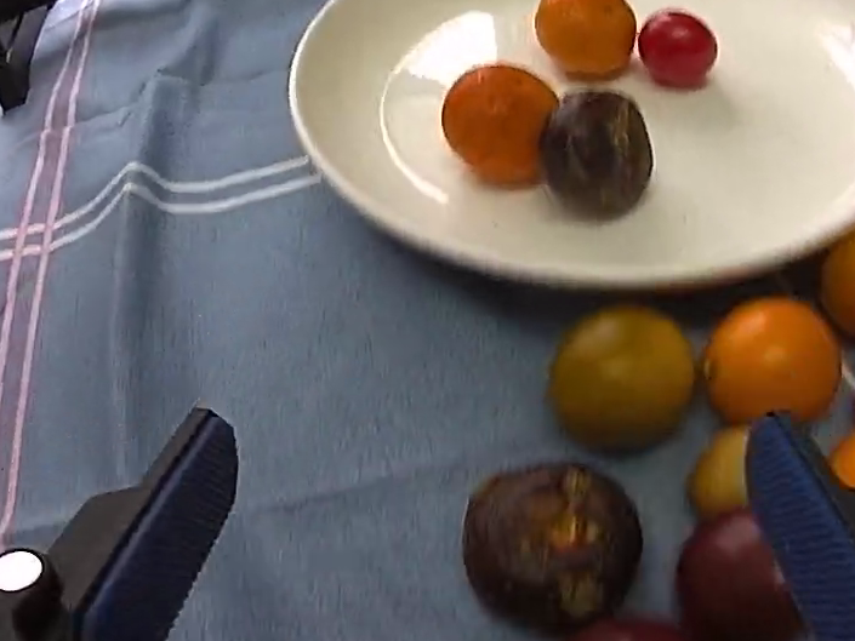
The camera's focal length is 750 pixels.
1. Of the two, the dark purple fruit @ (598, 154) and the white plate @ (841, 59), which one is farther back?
The white plate
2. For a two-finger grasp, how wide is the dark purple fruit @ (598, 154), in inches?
1.5 in
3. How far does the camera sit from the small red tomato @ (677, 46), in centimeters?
28.6 cm
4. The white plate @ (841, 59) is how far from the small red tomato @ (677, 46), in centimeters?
8.0 cm
